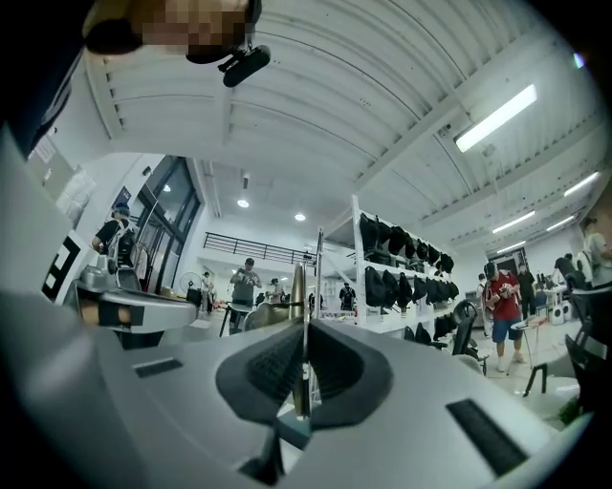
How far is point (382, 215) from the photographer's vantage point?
2.501 metres

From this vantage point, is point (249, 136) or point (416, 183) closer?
point (249, 136)

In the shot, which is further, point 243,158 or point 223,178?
point 223,178

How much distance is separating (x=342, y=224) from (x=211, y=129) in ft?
5.832

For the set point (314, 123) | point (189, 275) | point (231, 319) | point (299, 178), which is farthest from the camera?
point (189, 275)

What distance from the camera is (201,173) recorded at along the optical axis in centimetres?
403.3

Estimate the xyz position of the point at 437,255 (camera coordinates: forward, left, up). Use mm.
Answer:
(1377, -1531, -105)

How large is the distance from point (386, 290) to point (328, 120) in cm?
174.3

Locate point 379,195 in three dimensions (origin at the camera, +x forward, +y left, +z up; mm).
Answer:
(2243, -1203, 879)

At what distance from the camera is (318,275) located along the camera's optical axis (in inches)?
54.08

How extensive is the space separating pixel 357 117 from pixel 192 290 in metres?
6.365

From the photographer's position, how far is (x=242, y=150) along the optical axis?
58.81 inches

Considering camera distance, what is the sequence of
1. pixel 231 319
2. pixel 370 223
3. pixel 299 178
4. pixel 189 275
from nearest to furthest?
pixel 370 223, pixel 299 178, pixel 231 319, pixel 189 275

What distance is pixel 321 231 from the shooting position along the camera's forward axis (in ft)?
5.100

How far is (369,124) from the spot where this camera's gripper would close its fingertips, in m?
1.945

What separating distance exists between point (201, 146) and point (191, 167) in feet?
12.132

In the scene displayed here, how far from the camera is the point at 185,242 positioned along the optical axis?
4629 mm

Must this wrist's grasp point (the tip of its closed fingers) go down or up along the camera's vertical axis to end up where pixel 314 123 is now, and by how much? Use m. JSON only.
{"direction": "up", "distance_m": 1.431}

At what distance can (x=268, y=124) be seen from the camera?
1.332 m

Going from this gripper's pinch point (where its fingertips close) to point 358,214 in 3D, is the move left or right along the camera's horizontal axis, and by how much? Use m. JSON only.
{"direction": "right", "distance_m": 0.380}

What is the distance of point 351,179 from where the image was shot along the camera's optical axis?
2043 millimetres

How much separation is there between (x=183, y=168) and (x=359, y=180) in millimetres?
5260

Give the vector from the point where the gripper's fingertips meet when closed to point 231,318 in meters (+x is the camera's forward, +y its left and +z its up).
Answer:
(2.239, 1.426, -1.293)

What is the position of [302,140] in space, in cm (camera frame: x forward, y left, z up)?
(152.8, 7.3, 129.4)

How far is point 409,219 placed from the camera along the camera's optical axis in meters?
2.756

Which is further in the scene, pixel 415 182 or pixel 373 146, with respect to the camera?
pixel 415 182

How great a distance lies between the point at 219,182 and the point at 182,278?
374.7 centimetres
